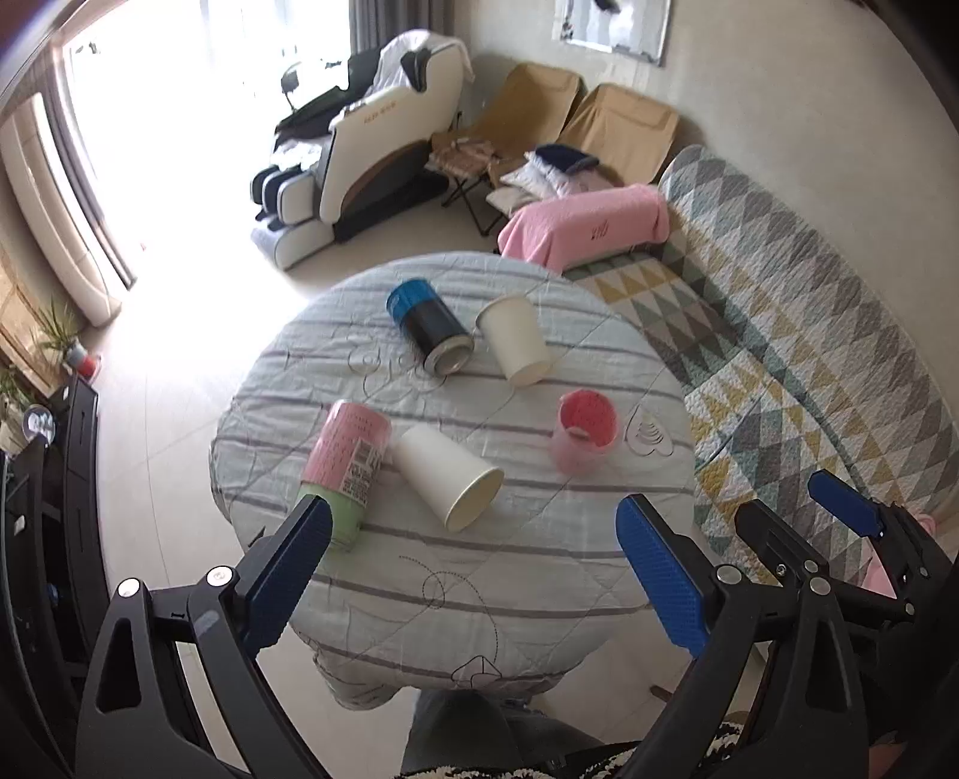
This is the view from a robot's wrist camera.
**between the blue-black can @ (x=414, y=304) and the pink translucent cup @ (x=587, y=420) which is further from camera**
blue-black can

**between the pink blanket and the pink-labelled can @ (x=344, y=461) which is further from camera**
pink blanket

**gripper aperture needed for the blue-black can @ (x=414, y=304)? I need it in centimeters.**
5.5

